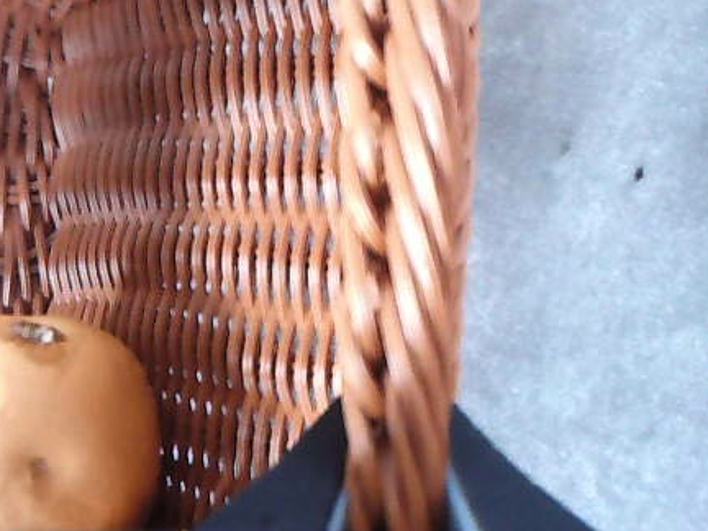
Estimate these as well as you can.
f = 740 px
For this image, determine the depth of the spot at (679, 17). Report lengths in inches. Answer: About 8.3 in.
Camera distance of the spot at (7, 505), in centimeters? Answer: About 16.4 cm.
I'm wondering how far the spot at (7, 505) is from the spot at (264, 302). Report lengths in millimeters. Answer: About 70 mm.
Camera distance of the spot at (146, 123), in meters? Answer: About 0.218 m.
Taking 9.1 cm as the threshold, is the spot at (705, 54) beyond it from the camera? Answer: Yes.
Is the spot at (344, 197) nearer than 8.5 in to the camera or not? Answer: Yes.
